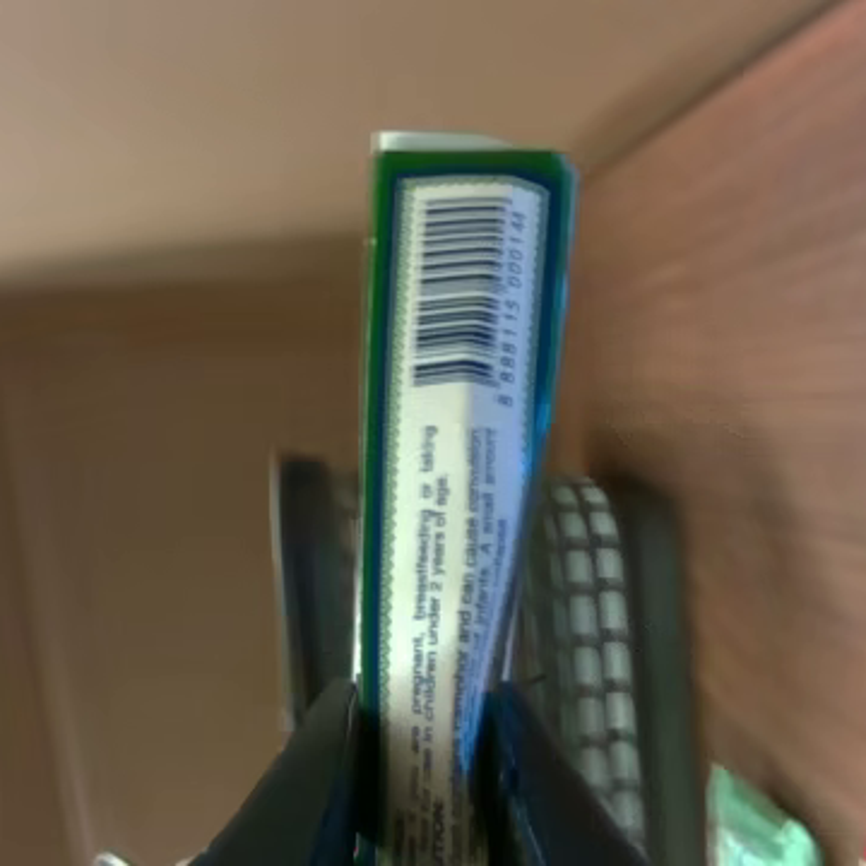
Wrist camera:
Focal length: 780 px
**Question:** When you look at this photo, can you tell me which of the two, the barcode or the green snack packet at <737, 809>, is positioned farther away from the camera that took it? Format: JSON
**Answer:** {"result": "green snack packet"}

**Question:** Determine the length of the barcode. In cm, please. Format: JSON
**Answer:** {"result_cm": 2}

